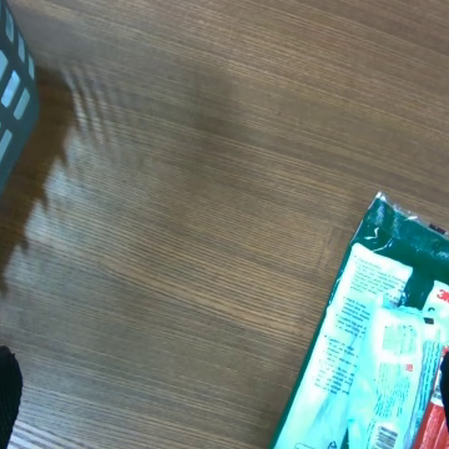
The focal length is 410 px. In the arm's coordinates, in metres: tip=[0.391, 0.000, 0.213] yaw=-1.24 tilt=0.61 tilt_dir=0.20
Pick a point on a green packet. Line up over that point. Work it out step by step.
Green packet: pixel (412, 268)
Spot straight below the gripper: (203, 310)
Gap right in the image: about 0.166 m
Gap up in the image: about 0.033 m
Image right, in the arm's axes = (cos(yaw), sin(yaw)) = (cos(-1.24), sin(-1.24)) = (0.325, -0.946)
Image up, in the arm's axes = (-sin(yaw), cos(yaw)) = (0.946, 0.325)
Move = gap right * image right + gap up * image up = 0.166 * (0.325, -0.946) + 0.033 * (0.946, 0.325) = (0.085, -0.146) m
Goal = tip + move = (0.391, 0.000) + (0.085, -0.146) = (0.476, -0.146) m
Length of the move = sqrt(0.085^2 + (-0.146)^2) = 0.169 m
Lined up to begin with (within 0.02 m)? 0.169 >= 0.02, so no
